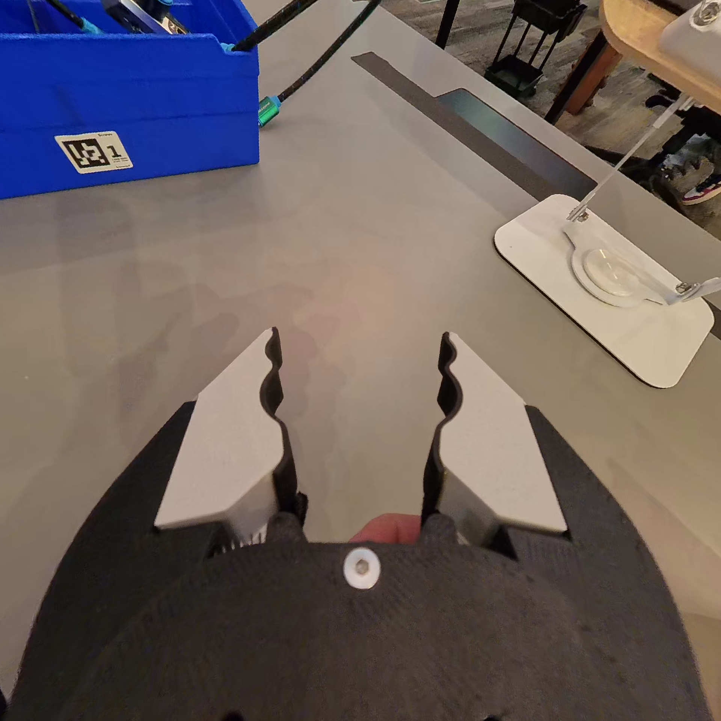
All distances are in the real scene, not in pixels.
d(point (510, 215), point (215, 423)): 40 centimeters.
d(point (209, 155), point (610, 95)): 335 centimeters.
d(point (381, 371), point (364, 225)): 16 centimeters.
which nearer point (381, 371) vs point (510, 215): Point (381, 371).
viewer distance to point (215, 423): 8 centimeters.
camera depth of point (364, 225): 31 centimeters.
closest to lens, point (445, 323) or point (610, 95): Point (445, 323).
